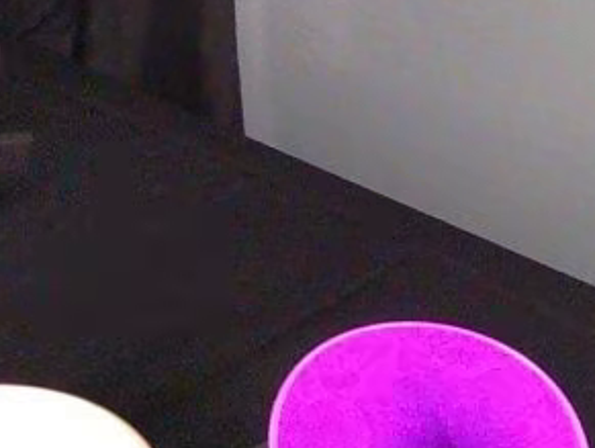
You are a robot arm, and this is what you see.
(1) distance camera pixel x=170, y=375
In centimetres, please.
Solution: 40.9
(2) distance camera pixel x=17, y=193
In centimetres, please.
Solution: 56.0
(3) distance camera pixel x=428, y=434
In centimetres, please.
Solution: 16.6
(4) distance camera pixel x=46, y=64
In centimetres, please.
Solution: 78.9
